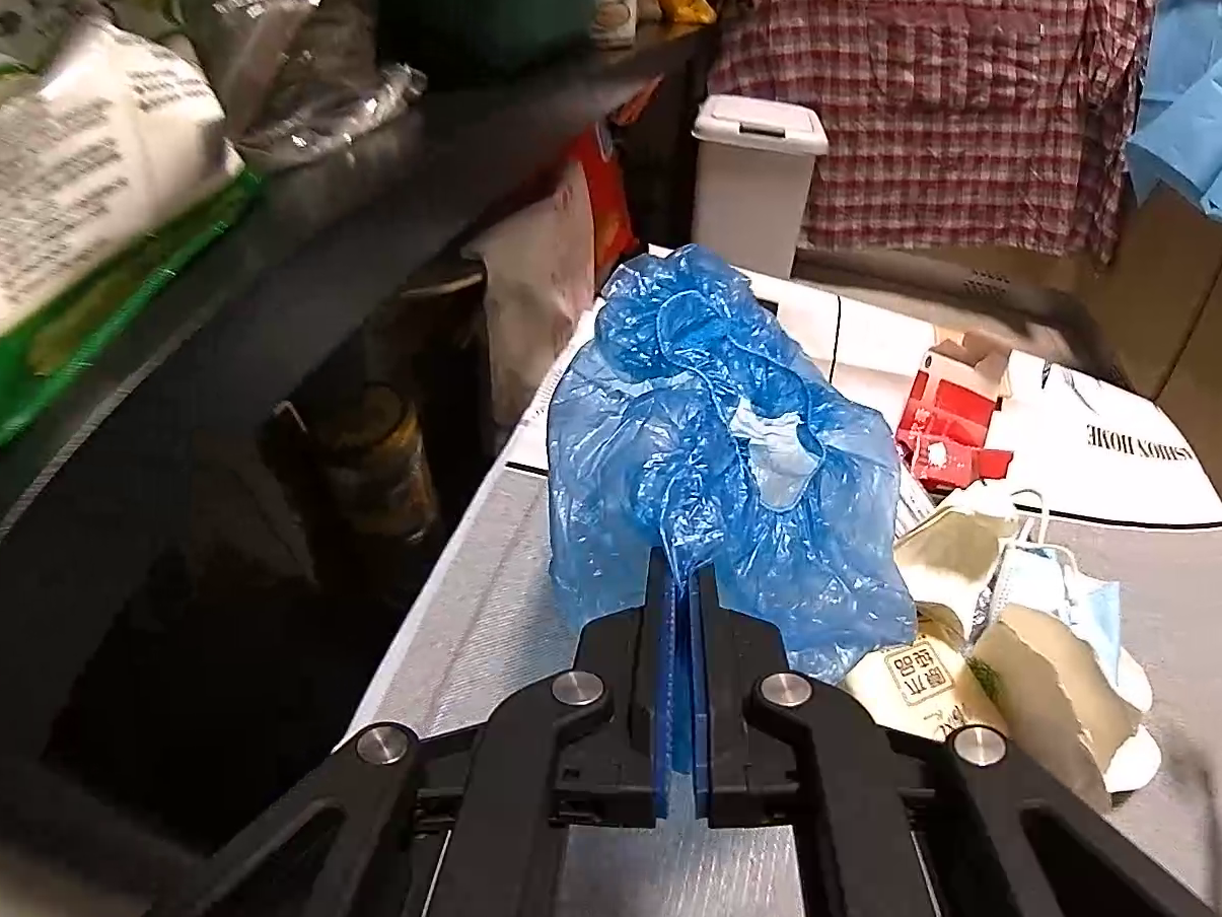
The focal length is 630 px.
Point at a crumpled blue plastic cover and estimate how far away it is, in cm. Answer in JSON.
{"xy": [723, 459], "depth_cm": 13.9}
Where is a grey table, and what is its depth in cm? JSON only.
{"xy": [663, 914], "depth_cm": 15.0}
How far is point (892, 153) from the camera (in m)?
0.993
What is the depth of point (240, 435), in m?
0.141
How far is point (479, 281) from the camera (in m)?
0.443
